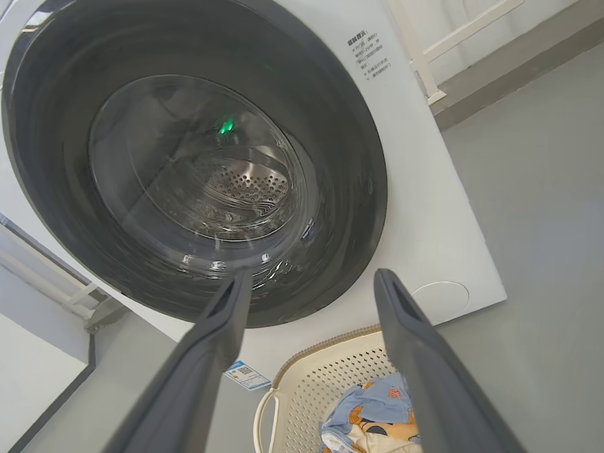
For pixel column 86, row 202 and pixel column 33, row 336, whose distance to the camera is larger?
Pixel column 33, row 336.

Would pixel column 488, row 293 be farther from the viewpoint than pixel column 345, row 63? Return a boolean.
True

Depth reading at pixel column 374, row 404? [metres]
About 0.441 m.

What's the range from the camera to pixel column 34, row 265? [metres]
About 1.459 m.

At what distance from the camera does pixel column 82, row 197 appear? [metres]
About 0.411 m.

